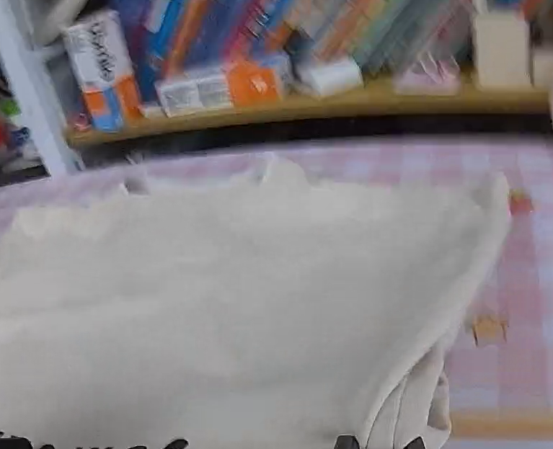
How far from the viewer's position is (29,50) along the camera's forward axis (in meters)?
0.626

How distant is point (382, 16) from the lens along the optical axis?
0.542m

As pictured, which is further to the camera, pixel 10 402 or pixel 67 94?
pixel 67 94

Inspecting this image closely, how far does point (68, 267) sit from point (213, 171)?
0.593 ft

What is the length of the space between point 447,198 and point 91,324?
27.8 cm

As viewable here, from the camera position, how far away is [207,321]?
347 millimetres

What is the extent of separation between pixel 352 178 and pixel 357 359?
22.9 centimetres

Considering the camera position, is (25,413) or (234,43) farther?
(234,43)

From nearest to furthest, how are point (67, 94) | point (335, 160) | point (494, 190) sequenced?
point (494, 190) → point (335, 160) → point (67, 94)

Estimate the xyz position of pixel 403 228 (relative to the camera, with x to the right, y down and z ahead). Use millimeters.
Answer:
(88, 2, 371)

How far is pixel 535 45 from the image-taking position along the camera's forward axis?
0.466 metres

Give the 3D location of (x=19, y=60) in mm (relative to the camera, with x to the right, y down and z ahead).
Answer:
(-334, -221, 617)

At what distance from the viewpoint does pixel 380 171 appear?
47.2 centimetres

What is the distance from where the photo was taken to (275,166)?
45.7 cm

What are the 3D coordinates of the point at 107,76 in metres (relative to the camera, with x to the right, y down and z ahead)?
(-0.207, -0.184, 0.618)

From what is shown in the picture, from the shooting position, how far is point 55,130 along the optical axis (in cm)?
68.0

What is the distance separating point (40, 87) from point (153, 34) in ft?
0.536

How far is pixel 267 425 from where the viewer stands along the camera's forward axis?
0.253 metres

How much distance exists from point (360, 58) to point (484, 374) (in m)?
0.409

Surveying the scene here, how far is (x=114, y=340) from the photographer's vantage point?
35.7cm

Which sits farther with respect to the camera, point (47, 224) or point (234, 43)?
point (234, 43)

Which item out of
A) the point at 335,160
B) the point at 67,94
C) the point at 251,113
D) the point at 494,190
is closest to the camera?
the point at 494,190

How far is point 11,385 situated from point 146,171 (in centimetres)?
31.6
